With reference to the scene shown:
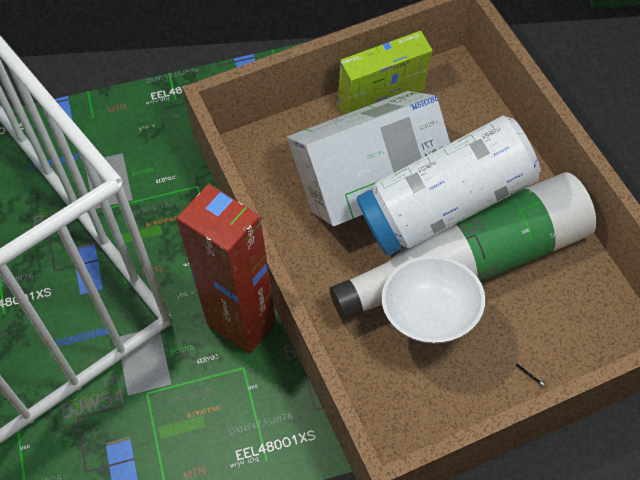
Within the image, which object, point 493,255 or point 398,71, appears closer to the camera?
point 493,255

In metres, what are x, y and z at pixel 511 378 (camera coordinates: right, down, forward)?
(0.158, 0.115, 0.810)

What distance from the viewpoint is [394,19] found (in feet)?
3.007

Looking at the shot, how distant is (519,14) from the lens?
2.220 m

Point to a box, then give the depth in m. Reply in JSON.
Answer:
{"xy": [229, 266], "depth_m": 0.697}

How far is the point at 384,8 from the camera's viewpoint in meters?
2.239

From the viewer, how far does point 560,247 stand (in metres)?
0.843

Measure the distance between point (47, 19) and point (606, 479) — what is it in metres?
1.843

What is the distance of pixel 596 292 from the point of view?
0.848 m

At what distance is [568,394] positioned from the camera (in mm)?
726

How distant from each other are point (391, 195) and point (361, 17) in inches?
59.91

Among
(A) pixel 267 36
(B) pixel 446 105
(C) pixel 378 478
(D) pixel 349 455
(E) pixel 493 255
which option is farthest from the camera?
(A) pixel 267 36

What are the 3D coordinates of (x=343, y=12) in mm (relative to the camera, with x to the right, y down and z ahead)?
(54, -520, 2236)

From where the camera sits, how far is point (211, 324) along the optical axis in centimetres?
83.5

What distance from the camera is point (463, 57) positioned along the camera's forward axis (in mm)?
984

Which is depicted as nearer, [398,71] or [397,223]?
[397,223]

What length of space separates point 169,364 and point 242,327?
0.085m

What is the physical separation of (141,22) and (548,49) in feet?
4.701
